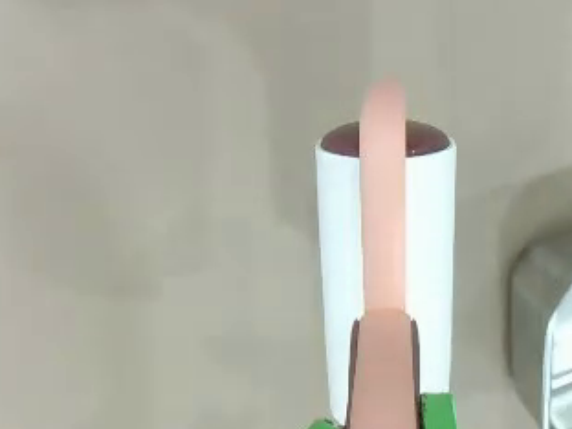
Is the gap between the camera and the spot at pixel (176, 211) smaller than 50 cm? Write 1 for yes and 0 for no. 1
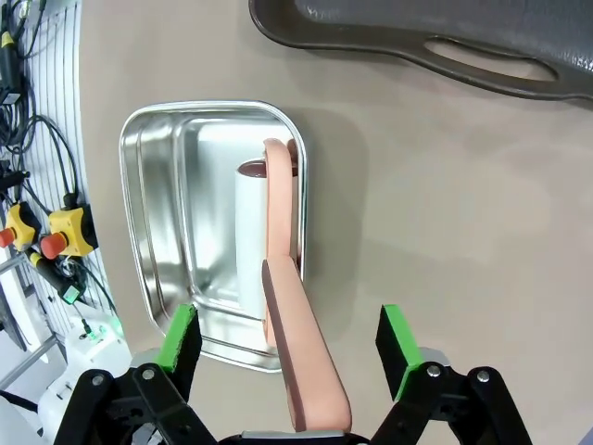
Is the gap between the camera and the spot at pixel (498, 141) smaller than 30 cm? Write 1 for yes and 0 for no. 1
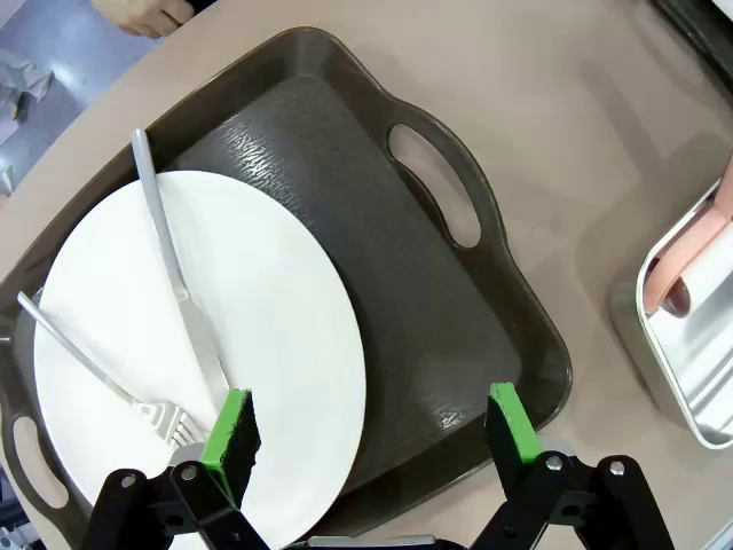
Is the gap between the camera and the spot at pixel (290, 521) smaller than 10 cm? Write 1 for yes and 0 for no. 0
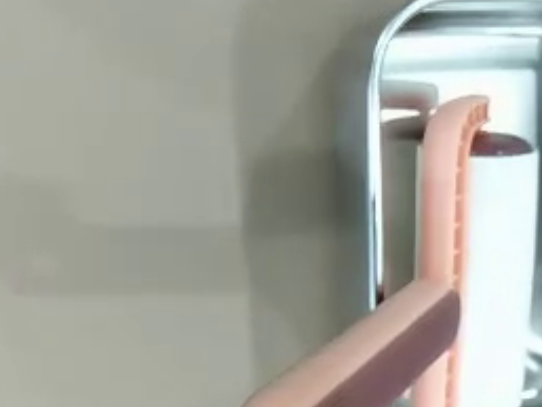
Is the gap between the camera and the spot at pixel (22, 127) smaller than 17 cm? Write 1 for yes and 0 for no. 0
